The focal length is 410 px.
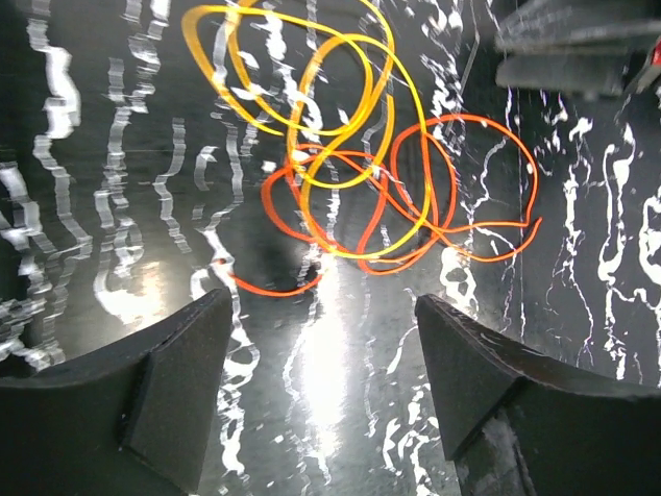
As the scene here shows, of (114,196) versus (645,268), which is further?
(645,268)

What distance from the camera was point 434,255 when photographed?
28.1 centimetres

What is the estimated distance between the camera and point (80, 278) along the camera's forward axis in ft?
0.780

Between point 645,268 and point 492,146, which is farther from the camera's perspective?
point 645,268

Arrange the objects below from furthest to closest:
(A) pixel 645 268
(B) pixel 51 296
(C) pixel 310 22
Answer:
(A) pixel 645 268 > (C) pixel 310 22 > (B) pixel 51 296

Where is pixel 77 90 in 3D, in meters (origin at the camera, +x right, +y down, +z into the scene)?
(-0.148, -0.092, 0.237)

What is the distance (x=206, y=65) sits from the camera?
0.251m

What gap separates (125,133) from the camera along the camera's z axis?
0.242 meters

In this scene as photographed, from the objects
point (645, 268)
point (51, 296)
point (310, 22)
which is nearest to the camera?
point (51, 296)

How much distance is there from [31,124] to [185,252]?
4.40 inches

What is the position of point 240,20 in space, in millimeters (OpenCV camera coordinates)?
(-57, -143, 254)

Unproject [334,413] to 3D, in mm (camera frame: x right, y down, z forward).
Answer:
(2, 110, 268)

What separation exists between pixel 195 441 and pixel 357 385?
0.175 metres

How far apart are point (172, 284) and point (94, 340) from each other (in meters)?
0.055

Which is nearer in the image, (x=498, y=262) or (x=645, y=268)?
(x=498, y=262)

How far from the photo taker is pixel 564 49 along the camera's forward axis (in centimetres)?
22.5

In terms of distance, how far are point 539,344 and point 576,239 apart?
0.084 meters

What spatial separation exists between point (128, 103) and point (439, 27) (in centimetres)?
21.1

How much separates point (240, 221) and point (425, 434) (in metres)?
0.178

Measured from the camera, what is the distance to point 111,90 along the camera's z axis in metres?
0.240

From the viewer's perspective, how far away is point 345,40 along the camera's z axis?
268mm

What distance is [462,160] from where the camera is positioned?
28.5 centimetres

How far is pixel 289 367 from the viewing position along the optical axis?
26.2 cm
